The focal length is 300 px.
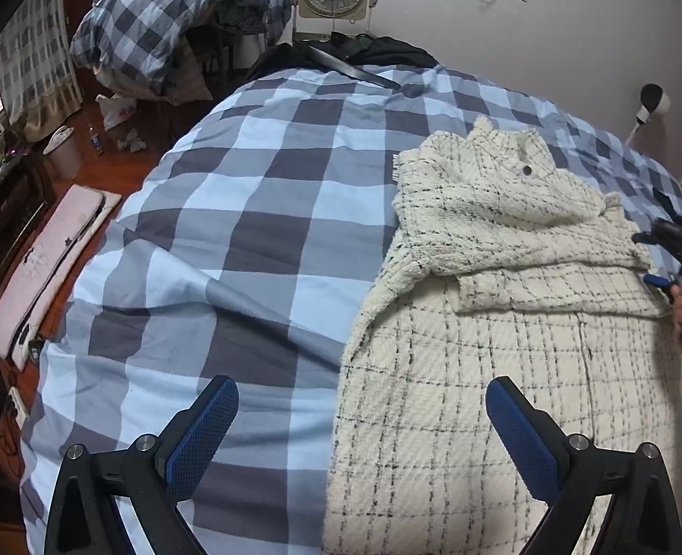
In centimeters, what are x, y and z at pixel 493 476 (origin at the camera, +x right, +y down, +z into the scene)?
(12.1, 16.1, 17.7)

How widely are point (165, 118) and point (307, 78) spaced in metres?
1.202

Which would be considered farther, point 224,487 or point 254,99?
point 254,99

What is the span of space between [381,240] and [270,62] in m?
0.612

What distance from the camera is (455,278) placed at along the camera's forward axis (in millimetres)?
276

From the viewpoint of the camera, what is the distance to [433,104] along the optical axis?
510mm

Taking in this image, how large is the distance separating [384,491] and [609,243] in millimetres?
463

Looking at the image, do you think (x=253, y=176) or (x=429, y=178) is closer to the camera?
(x=429, y=178)

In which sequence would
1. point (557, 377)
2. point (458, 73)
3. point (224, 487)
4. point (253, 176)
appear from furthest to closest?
point (458, 73) > point (253, 176) > point (557, 377) > point (224, 487)

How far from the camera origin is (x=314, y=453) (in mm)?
197

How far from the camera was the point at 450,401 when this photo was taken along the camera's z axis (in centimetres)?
21.0

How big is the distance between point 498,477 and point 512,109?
75.6 cm

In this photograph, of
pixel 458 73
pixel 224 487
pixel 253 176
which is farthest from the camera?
pixel 458 73

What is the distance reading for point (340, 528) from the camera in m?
0.150

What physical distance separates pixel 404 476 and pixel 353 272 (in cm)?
18.8

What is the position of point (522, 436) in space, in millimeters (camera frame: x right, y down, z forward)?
(57, 50, 71)

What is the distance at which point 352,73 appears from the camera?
0.582 metres

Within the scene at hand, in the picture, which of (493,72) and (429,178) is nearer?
(429,178)

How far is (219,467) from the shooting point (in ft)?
0.596

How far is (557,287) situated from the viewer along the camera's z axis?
11.07 inches

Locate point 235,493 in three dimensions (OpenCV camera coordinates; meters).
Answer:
(-0.085, 0.162, 0.172)

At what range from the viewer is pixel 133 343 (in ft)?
0.767

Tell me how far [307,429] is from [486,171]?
413mm
